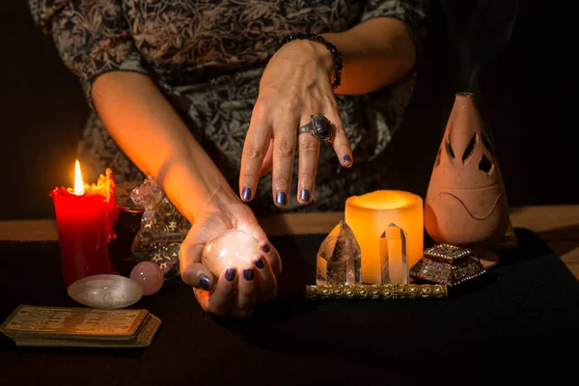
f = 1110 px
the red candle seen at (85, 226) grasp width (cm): 5.3
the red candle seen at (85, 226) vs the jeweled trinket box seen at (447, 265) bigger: red candle
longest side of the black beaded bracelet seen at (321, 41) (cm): 6.3
